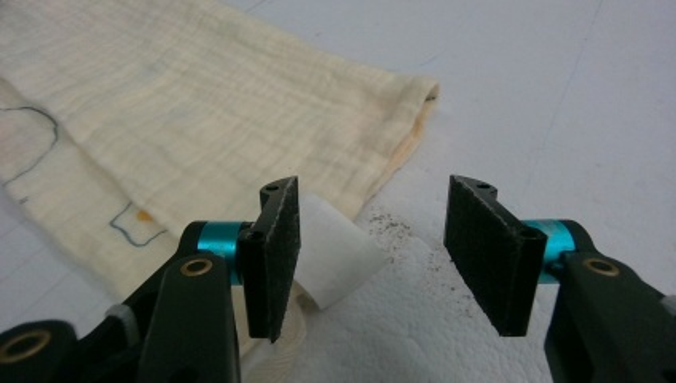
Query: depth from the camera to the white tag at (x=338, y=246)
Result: It's roughly 13.2 centimetres from the lens.
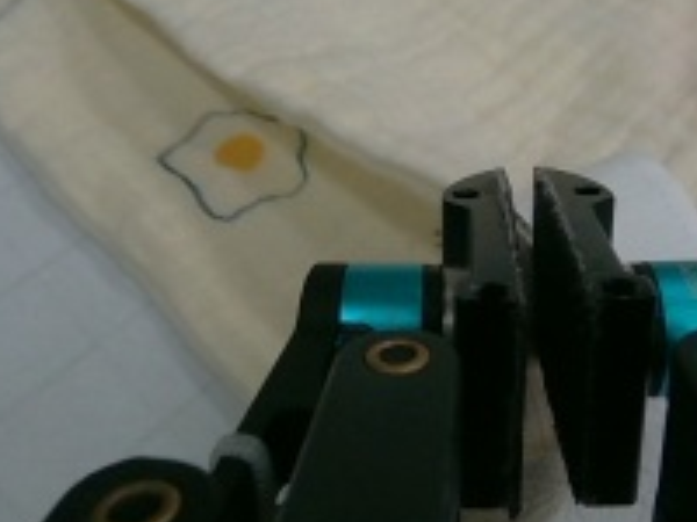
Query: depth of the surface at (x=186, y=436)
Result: It's roughly 13.1 centimetres from the lens.
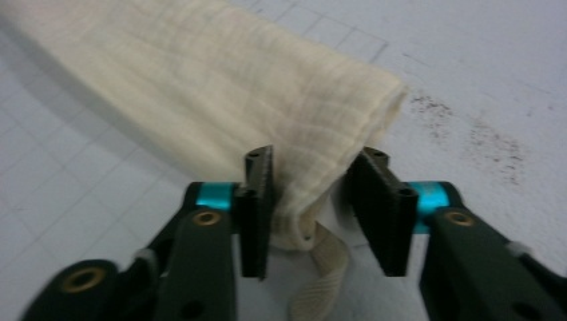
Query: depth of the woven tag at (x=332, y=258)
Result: It's roughly 10.1 centimetres from the lens.
